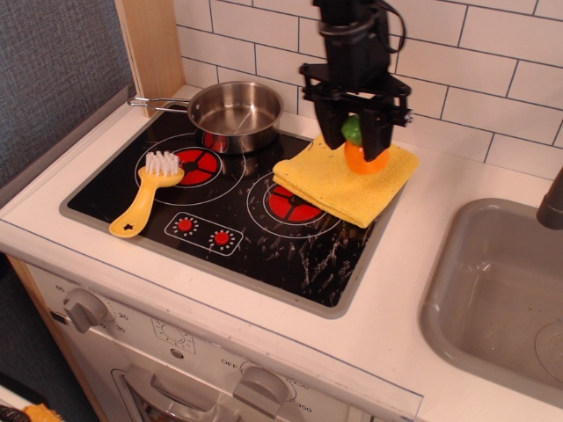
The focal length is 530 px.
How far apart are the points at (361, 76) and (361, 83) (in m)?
0.005
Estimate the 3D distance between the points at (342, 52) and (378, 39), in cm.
3.3
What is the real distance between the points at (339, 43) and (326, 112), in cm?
6.6
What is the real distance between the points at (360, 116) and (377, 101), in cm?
1.8
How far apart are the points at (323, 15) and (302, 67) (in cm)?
6.9
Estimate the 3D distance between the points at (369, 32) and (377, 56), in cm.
2.3
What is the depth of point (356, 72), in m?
0.393
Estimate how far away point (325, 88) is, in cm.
43.1
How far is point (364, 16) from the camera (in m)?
0.382
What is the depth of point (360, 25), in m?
0.372
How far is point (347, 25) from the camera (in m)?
0.374
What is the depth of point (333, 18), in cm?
37.6
